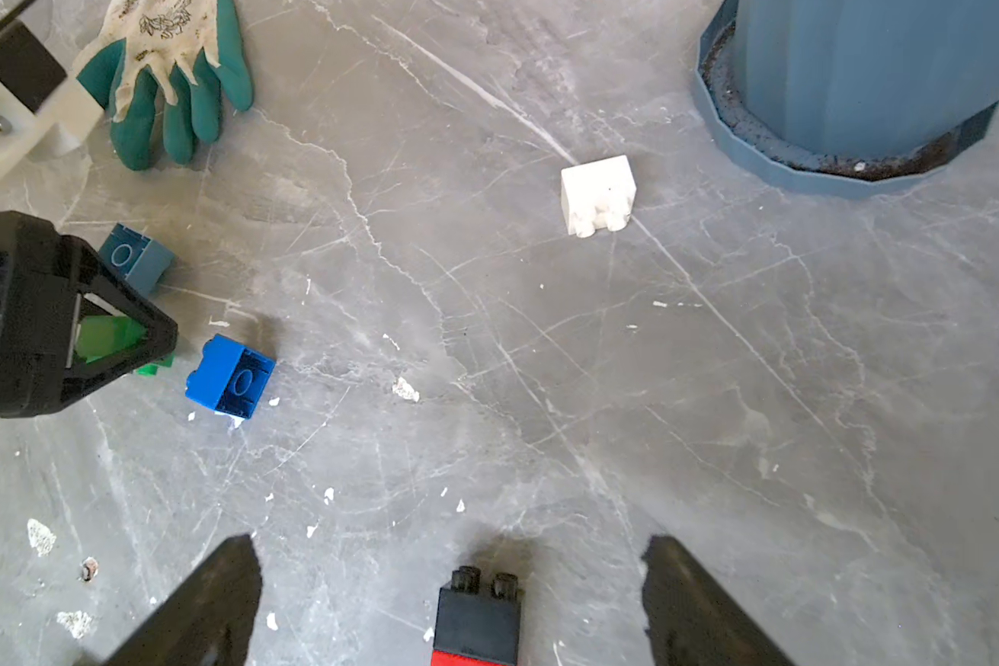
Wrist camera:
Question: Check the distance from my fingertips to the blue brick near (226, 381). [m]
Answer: 0.186 m

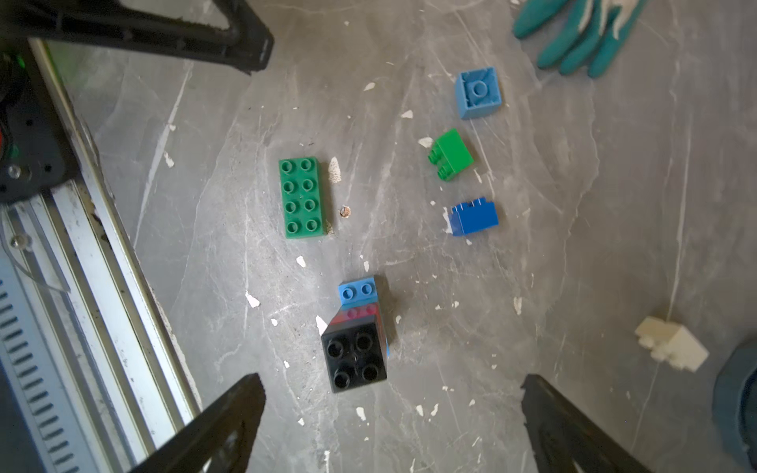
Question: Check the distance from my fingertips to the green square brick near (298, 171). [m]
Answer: 0.183 m

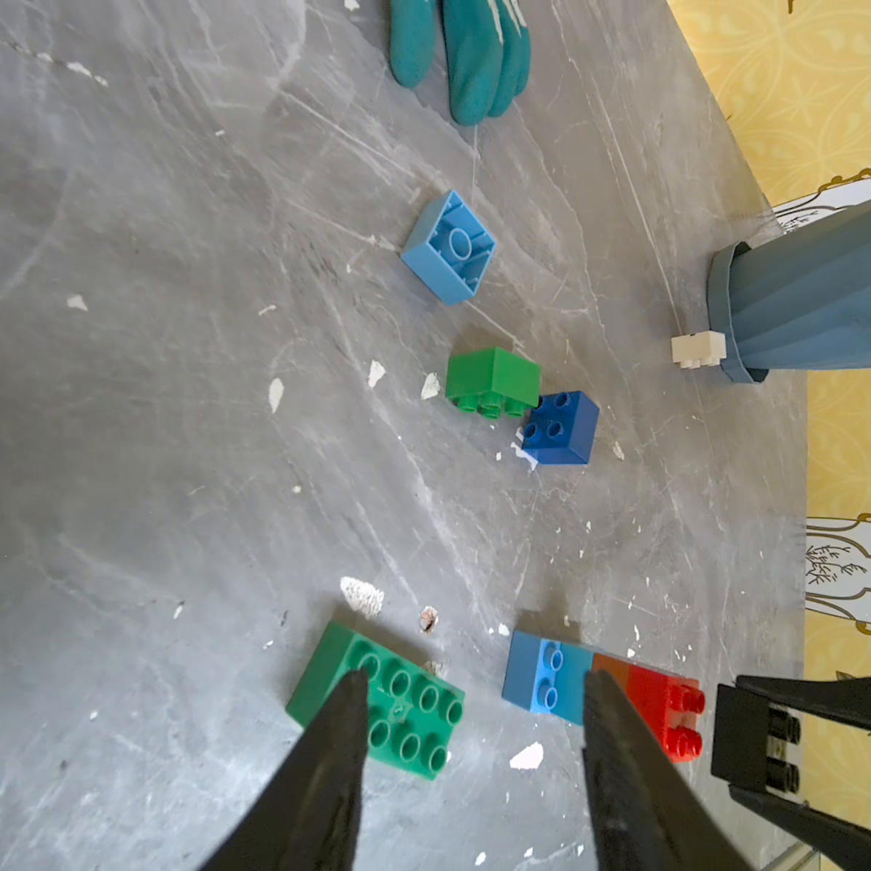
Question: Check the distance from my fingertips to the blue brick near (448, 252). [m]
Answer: 0.167 m

